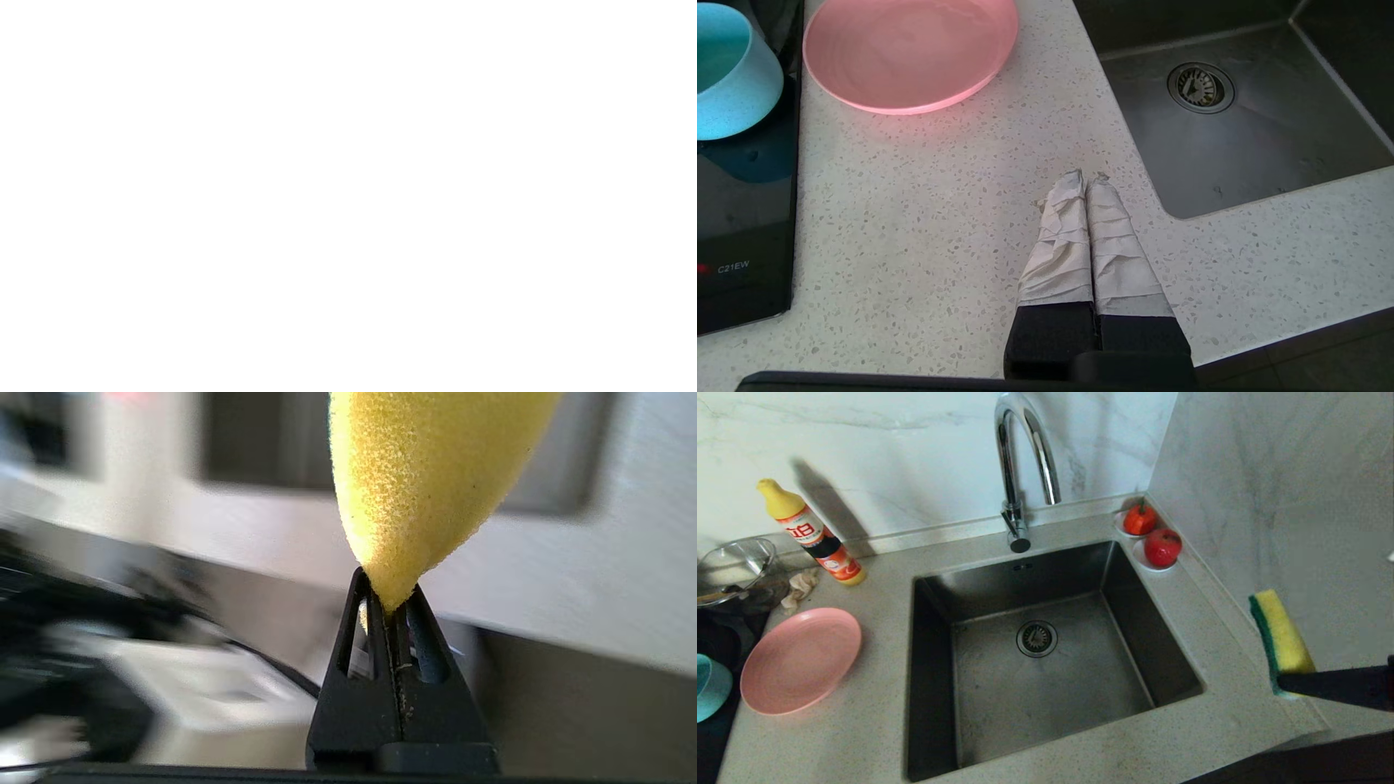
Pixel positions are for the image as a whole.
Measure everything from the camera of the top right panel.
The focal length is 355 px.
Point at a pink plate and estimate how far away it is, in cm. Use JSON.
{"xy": [910, 51], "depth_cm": 36.2}
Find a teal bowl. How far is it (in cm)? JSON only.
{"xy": [729, 81], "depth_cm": 28.0}
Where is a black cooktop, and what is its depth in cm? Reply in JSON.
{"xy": [746, 228], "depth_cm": 27.5}
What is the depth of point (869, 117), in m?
0.327
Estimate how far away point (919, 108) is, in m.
0.297
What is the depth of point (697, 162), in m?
0.304
